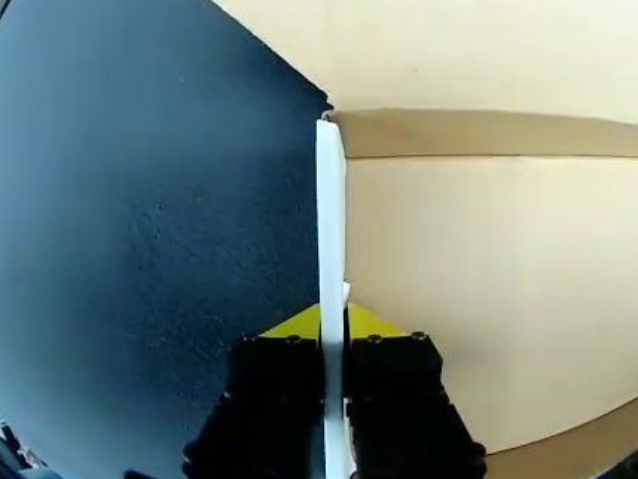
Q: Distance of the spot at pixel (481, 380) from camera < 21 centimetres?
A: yes
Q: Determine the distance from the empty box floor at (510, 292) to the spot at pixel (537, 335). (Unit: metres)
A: ~0.025 metres
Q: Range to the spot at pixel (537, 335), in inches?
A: 3.9 inches from the camera.
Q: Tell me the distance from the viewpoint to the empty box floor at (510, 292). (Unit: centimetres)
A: Looks like 10.2 centimetres.
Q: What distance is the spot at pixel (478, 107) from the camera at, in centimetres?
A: Its depth is about 7.8 centimetres.
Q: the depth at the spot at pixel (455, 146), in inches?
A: Looks like 3.9 inches.
